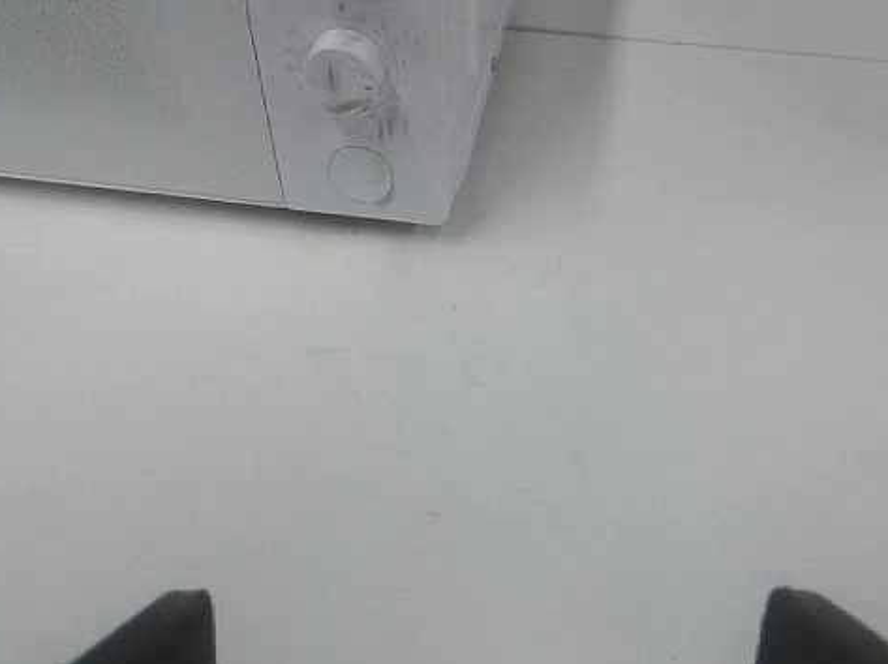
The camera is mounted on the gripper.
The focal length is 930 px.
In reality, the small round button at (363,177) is 35mm wide.
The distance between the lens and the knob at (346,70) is 436mm.
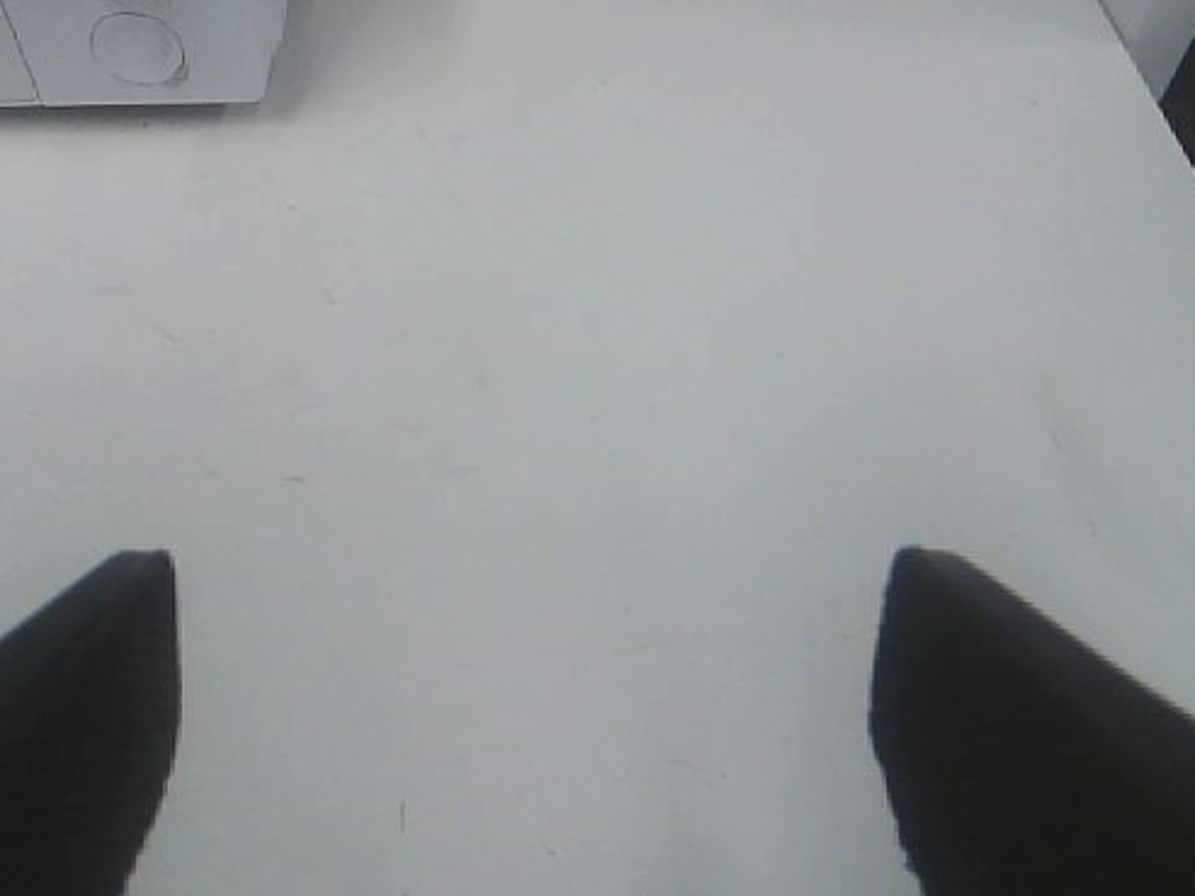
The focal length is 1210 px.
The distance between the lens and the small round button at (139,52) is 490mm.
